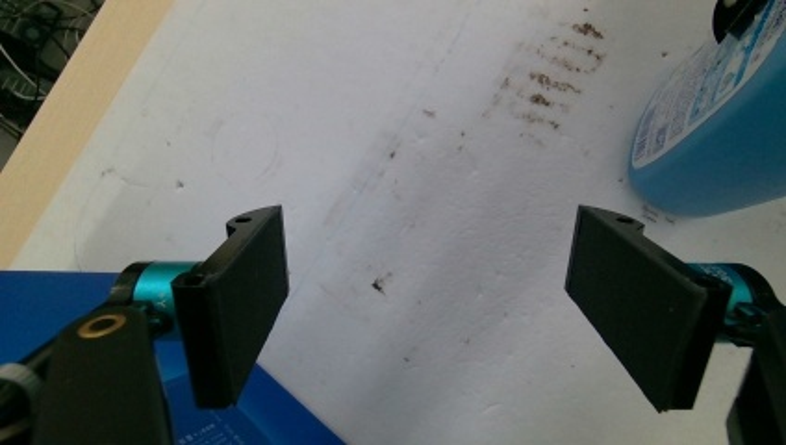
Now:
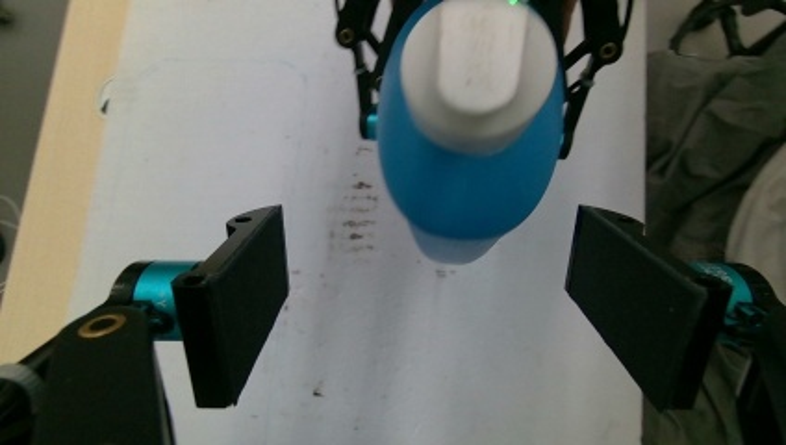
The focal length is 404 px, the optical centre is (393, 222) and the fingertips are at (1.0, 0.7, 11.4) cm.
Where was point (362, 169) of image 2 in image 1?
[598, 7]
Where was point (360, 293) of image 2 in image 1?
[506, 183]
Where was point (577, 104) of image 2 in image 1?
out of view
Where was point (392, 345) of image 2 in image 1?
[514, 278]
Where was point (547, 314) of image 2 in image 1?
out of view
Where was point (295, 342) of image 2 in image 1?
[382, 206]
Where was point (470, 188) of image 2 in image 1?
out of view
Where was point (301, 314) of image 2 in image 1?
[408, 175]
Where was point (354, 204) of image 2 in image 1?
[562, 54]
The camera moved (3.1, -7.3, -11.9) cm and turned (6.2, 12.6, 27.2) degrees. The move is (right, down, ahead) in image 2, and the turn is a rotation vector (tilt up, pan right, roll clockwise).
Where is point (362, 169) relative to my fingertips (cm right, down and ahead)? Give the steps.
In image 1: (598, 7)
Lens distortion: small
Without the rotation = (598, 7) rotated by (-6.2, -12.6, -27.2) degrees = (396, 27)
Parallax in y = 27 − 169 = -142 px
Pixels from centre = 27 − 222 = -195 px
Depth = (focal length × move down − pixels from centre × move ahead) ÷ parallax = (404 × (-7.3) − (-195) × (-11.9)) ÷ (-142) = (-2949.2 − 2320.5) ÷ (-142) = -5269.7 ÷ (-142) = 37.1 cm
Right of the camera = (x − centre x) × depth ÷ focal length = (362 − 393) × 37.1 ÷ 404 = -2.8 cm
Down from the camera = (y − centre y) × depth ÷ focal length = (169 − 222) × 37.1 ÷ 404 = -4.9 cm
Offset = (right, down, depth) − fingertips = (-2.8, -4.9, 37.1) − (1.0, 0.7, 11.4) = (-3.8, -5.6, 25.7) cm
Would closing now pinch that exact spot? no
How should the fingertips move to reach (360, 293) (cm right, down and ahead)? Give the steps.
In image 1: (506, 183)
Lens distortion: small
Without the rotation = (506, 183) rotated by (-6.2, -12.6, -27.2) degrees = (398, 201)
Parallax in y = 201 − 293 = -92 px
Pixels from centre = 201 − 222 = -21 px
Depth = (focal length × move down − pixels from centre × move ahead) ÷ parallax = (404 × (-7.3) − (-21) × (-11.9)) ÷ (-92) = (-2949.2 − 249.9) ÷ (-92) = -3199.1 ÷ (-92) = 34.8 cm
Right of the camera = (x − centre x) × depth ÷ focal length = (360 − 393) × 34.8 ÷ 404 = -2.8 cm
Down from the camera = (y − centre y) × depth ÷ focal length = (293 − 222) × 34.8 ÷ 404 = 6.1 cm
Offset = (right, down, depth) − fingertips = (-2.8, 6.1, 34.8) − (1.0, 0.7, 11.4) = (-3.8, 5.4, 23.4) cm
Would closing now pinch that exact spot? no
